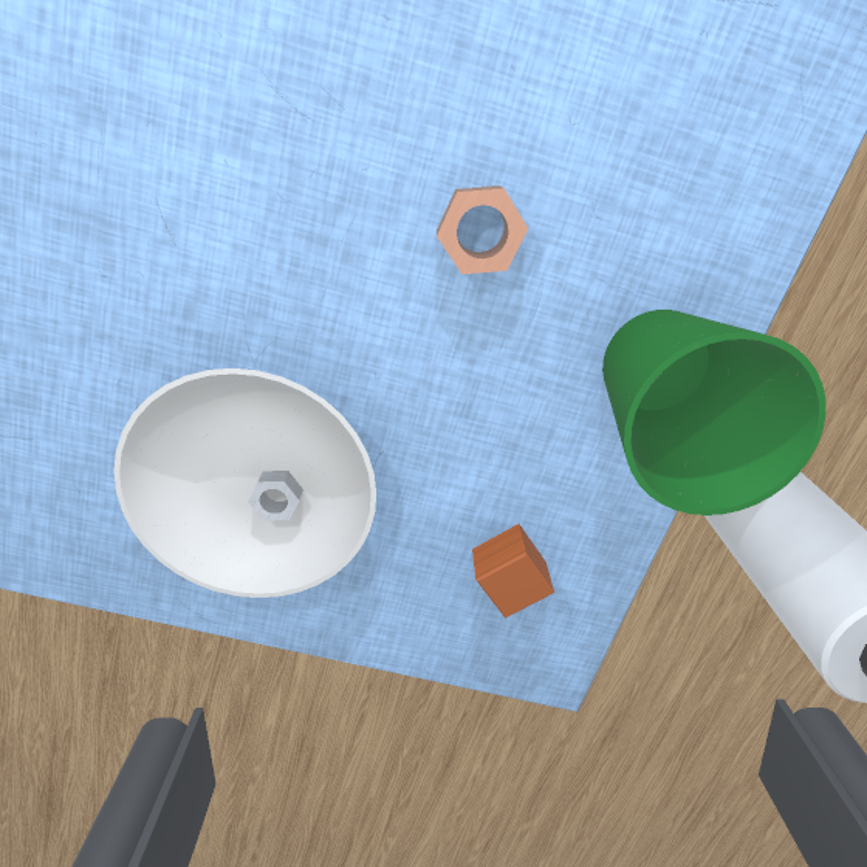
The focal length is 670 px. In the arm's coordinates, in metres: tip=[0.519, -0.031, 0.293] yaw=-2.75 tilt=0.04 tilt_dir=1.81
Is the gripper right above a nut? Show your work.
Nut: pixel (507, 240)
Spot straight below the gripper: (444, 302)
Offset right in the picture: about 0.029 m
Offset up in the picture: about 0.034 m
Picture right, in the arm's axes = (cos(yaw), sin(yaw)) = (cos(-2.75), sin(-2.75)) = (-0.924, -0.382)
Picture up, in the arm's axes = (-sin(yaw), cos(yaw)) = (0.382, -0.924)
Move = offset right * picture right + offset up * picture up = 0.029 * (-0.924, -0.382) + 0.034 * (0.382, -0.924) = (-0.014, -0.042) m
New position = tip + move = (0.519, -0.031) + (-0.014, -0.042) = (0.505, -0.073) m
Distance to move = sqrt((-0.014)^2 + (-0.042)^2) = 0.044 m
Lined up (within 0.02 m)? 0.044 >= 0.02, so no
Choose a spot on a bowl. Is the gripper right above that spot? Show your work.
Bowl: pixel (217, 469)
Spot straight below the gripper: (444, 302)
Offset right in the picture: about -0.133 m
Offset up in the picture: about -0.097 m
Picture right, in the arm's axes = (cos(yaw), sin(yaw)) = (cos(-2.75), sin(-2.75)) = (-0.924, -0.382)
Picture up, in the arm's axes = (-sin(yaw), cos(yaw)) = (0.382, -0.924)
Move = offset right * picture right + offset up * picture up = -0.133 * (-0.924, -0.382) + (-0.097) * (0.382, -0.924) = (0.086, 0.140) m
New position = tip + move = (0.519, -0.031) + (0.086, 0.140) = (0.605, 0.109) m
Distance to move = sqrt(0.086^2 + 0.140^2) = 0.164 m
Lined up (within 0.02 m)? 0.164 >= 0.02, so no
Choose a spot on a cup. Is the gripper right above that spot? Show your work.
Cup: pixel (711, 411)
Spot straight below the gripper: (444, 302)
Offset right in the picture: about 0.141 m
Offset up in the picture: about -0.054 m
Picture right, in the arm's axes = (cos(yaw), sin(yaw)) = (cos(-2.75), sin(-2.75)) = (-0.924, -0.382)
Picture up, in the arm's axes = (-sin(yaw), cos(yaw)) = (0.382, -0.924)
Move = offset right * picture right + offset up * picture up = 0.141 * (-0.924, -0.382) + (-0.054) * (0.382, -0.924) = (-0.151, -0.004) m
New position = tip + move = (0.519, -0.031) + (-0.151, -0.004) = (0.368, -0.035) m
Distance to move = sqrt((-0.151)^2 + (-0.004)^2) = 0.151 m
Lined up (within 0.02 m)? 0.151 >= 0.02, so no
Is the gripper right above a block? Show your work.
Block: pixel (511, 572)
Spot straight below the gripper: (444, 302)
Offset right in the picture: about 0.038 m
Offset up in the picture: about -0.150 m
Picture right, in the arm's axes = (cos(yaw), sin(yaw)) = (cos(-2.75), sin(-2.75)) = (-0.924, -0.382)
Picture up, in the arm's axes = (-sin(yaw), cos(yaw)) = (0.382, -0.924)
Move = offset right * picture right + offset up * picture up = 0.038 * (-0.924, -0.382) + (-0.150) * (0.382, -0.924) = (-0.092, 0.124) m
New position = tip + move = (0.519, -0.031) + (-0.092, 0.124) = (0.427, 0.093) m
Distance to move = sqrt((-0.092)^2 + 0.124^2) = 0.154 m
Lined up (within 0.02 m)? 0.154 >= 0.02, so no
